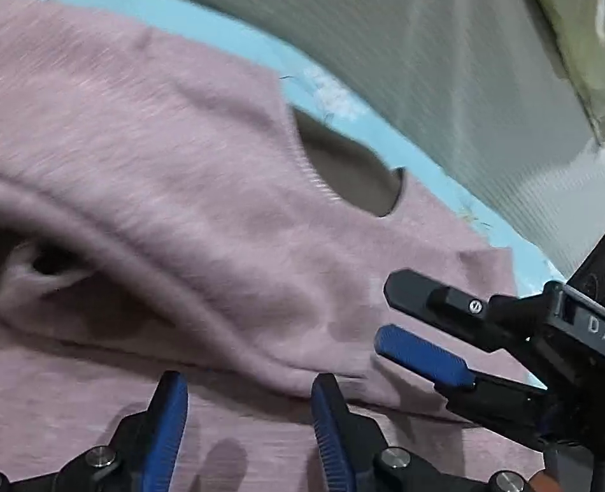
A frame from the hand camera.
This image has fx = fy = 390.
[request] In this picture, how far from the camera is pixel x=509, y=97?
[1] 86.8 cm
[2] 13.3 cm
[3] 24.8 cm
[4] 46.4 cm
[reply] 4
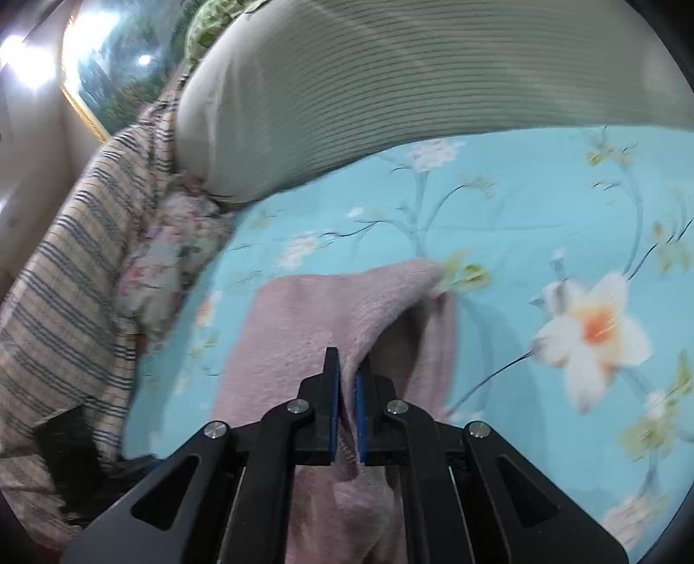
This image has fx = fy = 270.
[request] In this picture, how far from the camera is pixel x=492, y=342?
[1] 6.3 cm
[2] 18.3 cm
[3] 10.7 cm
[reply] 2
